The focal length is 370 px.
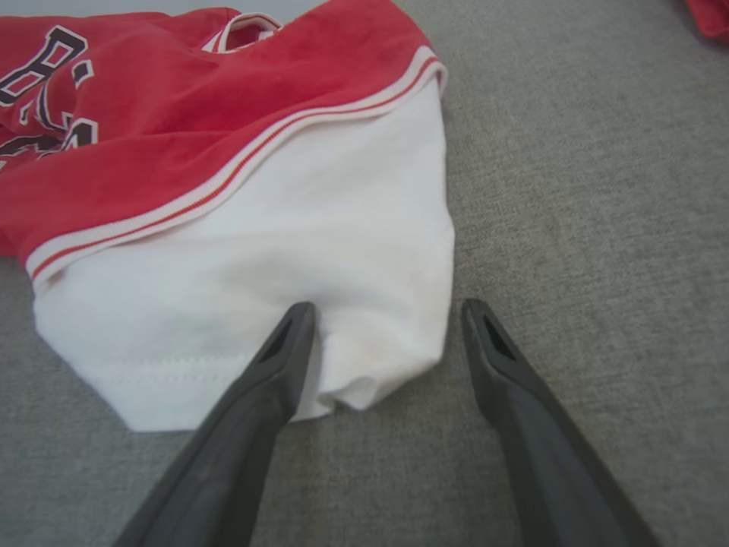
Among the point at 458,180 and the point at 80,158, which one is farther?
the point at 80,158

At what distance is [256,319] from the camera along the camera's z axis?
10.8 cm

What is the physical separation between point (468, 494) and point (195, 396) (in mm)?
76

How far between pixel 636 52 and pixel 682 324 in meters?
0.112

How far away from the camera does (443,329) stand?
9.2cm

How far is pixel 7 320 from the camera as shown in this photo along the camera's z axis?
0.152m

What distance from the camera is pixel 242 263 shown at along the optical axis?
11.4cm

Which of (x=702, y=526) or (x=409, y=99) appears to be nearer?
(x=702, y=526)

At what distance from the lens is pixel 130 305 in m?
0.115

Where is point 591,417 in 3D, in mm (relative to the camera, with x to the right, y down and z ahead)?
(47, 30, 71)

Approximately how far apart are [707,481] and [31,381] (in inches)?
7.37

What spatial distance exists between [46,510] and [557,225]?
0.513ft

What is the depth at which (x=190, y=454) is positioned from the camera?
0.216 feet

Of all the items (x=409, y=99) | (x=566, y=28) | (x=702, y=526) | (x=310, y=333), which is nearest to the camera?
(x=702, y=526)

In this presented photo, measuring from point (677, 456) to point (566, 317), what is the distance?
3.5 cm

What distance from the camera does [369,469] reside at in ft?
0.256

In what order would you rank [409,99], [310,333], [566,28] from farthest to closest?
[566,28] → [409,99] → [310,333]

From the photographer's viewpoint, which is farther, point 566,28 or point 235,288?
point 566,28

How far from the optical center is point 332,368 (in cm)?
9.3

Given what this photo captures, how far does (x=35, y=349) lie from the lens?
136 millimetres

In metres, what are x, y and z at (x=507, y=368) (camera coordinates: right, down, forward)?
(0.031, 0.020, 0.076)

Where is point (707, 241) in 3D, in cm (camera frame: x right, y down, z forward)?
(8.4, -0.8, 8.4)

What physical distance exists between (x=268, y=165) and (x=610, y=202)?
0.357ft
